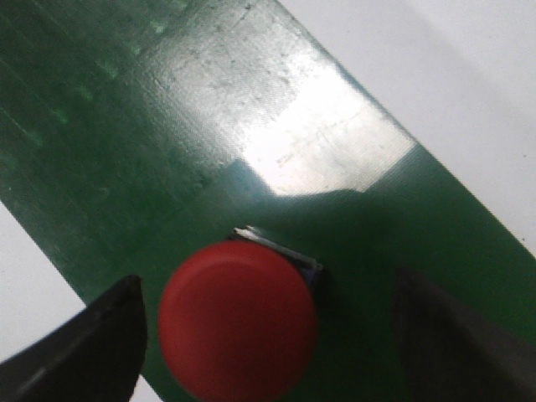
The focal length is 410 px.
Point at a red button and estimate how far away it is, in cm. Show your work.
Location: (237, 317)
Opposite edges: (158, 321), (316, 321)
Apparent size = 316 - 158 = 158 px
Real size: about 4.1 cm
Distance = focal length * real size / apparent size = 410 * 4.1 / 158 = 10.6 cm
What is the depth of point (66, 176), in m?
0.18
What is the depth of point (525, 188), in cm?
22.8
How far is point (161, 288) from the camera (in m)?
0.17
